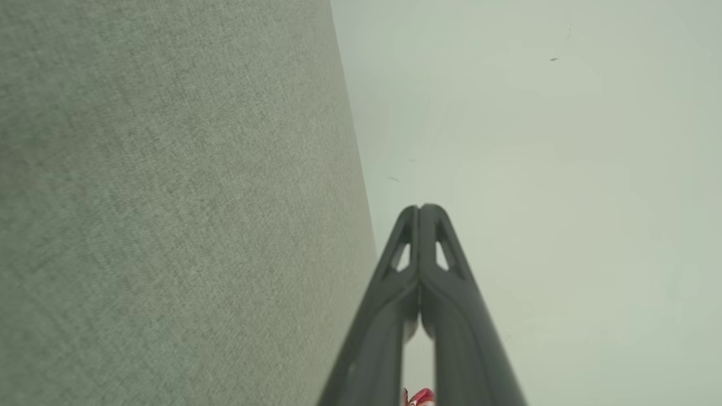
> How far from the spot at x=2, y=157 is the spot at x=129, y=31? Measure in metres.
0.073 m
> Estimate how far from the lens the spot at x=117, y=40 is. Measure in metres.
0.171 m
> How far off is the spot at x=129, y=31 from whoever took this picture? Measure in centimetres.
17.6 cm
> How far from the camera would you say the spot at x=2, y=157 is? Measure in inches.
5.2 in
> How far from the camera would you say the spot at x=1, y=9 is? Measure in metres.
0.131 m
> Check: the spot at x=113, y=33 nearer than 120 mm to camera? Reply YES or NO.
NO
